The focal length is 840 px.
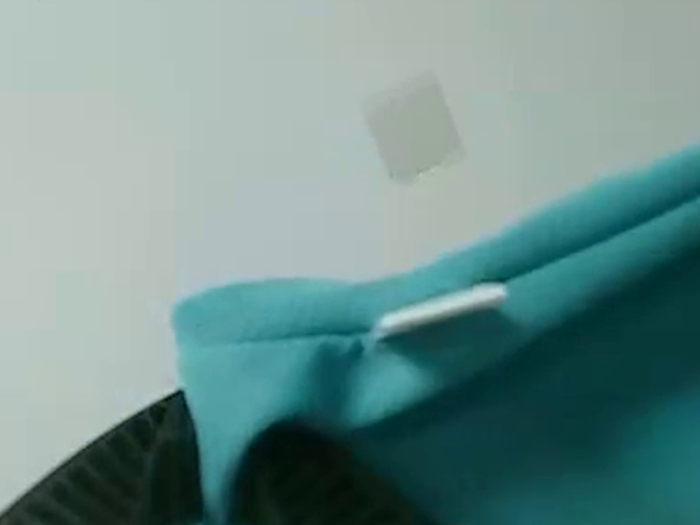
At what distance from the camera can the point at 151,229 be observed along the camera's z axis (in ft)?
1.922

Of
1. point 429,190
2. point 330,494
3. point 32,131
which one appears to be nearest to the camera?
point 330,494

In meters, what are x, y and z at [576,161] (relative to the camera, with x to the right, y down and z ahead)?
(0.167, -0.075, 0.651)

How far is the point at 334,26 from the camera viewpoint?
0.605m

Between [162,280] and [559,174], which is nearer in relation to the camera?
[162,280]

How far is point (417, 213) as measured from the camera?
630mm

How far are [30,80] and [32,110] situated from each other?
0.020 m

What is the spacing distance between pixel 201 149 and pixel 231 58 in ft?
0.222

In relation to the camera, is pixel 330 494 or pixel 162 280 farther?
pixel 162 280

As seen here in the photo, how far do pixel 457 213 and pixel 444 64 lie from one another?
0.357 ft

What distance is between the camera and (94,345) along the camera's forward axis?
0.580 meters

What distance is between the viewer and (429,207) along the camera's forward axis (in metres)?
0.632

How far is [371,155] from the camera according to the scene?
2.039 feet

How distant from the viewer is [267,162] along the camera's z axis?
60.3cm

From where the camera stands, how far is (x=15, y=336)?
567 mm

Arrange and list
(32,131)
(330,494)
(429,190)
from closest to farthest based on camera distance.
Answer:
(330,494), (32,131), (429,190)

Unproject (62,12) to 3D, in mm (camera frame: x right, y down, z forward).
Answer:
(-196, -171, 561)

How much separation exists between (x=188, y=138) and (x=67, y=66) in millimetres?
96

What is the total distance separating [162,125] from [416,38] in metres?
0.193

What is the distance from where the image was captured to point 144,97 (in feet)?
1.900

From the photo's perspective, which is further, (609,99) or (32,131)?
(609,99)

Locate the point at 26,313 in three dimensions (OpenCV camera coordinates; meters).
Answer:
(-0.225, 0.036, 0.568)

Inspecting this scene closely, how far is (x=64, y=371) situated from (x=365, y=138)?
274mm
